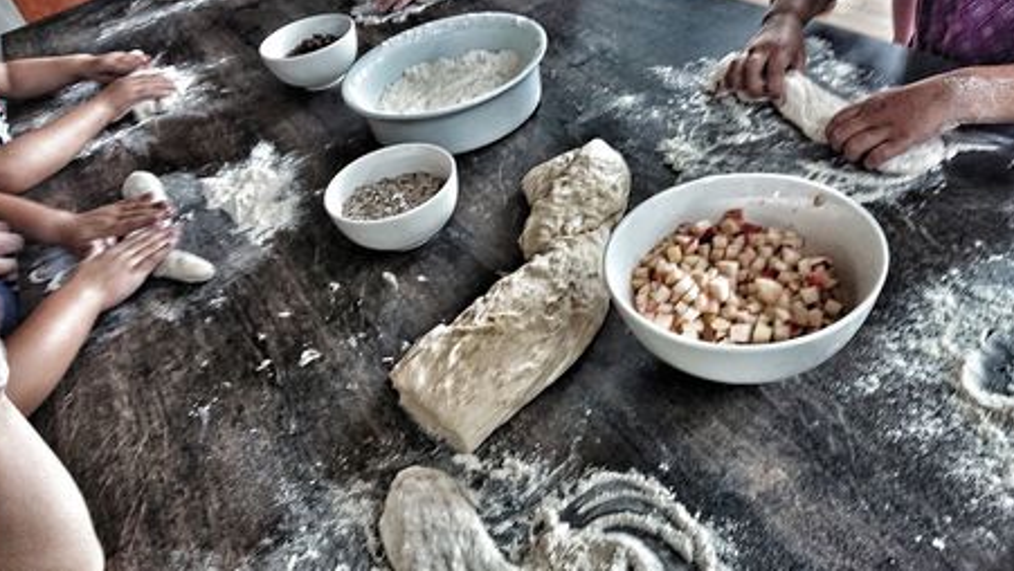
From the lens, the pile of flour at (450, 82) is about 115.5 cm away.
For the white ceramic bowl at (767, 210), the width is 24.5 cm.
The white ceramic bowl at (767, 210) and the large white bowl of flour at (450, 82) differ in depth, and the closer of them is the white ceramic bowl.
